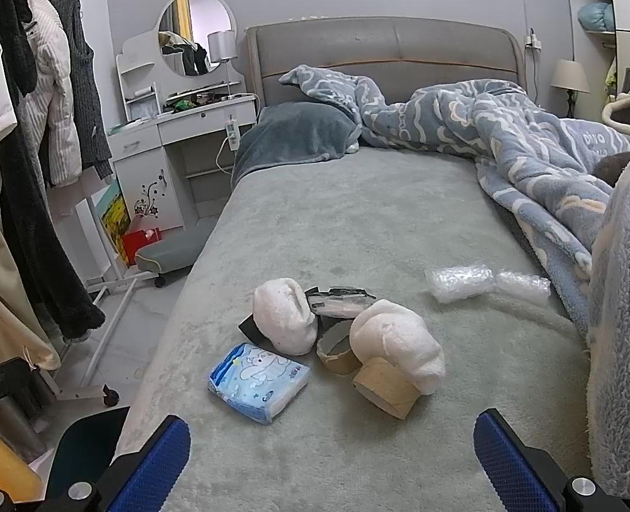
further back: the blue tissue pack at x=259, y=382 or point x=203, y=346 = Point x=203, y=346
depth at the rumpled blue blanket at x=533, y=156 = 22 inches
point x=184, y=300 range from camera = 18 inches
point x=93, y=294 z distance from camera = 54 inches
